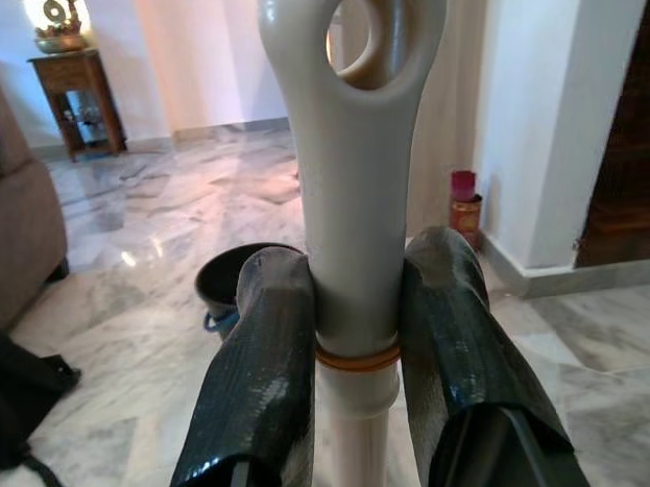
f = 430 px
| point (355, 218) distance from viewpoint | 76 mm. |
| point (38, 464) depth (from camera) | 953 mm. |
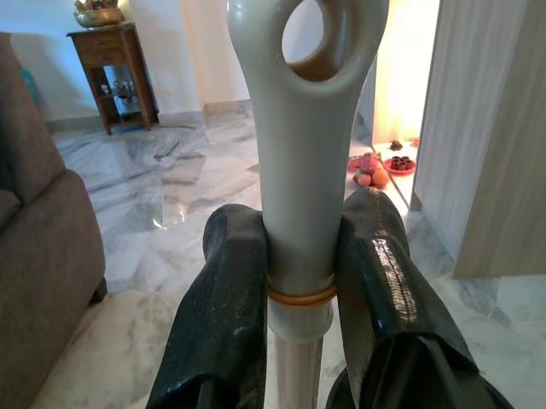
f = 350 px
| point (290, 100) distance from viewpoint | 65 mm. |
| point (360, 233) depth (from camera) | 80 mm. |
